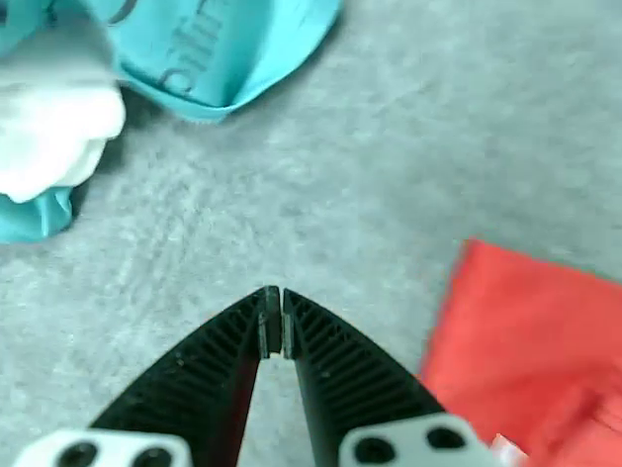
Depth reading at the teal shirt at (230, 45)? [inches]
I'd say 7.7 inches.
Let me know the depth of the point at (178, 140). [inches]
Roughly 8.7 inches from the viewpoint.
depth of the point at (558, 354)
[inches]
I'd estimate 10.0 inches.
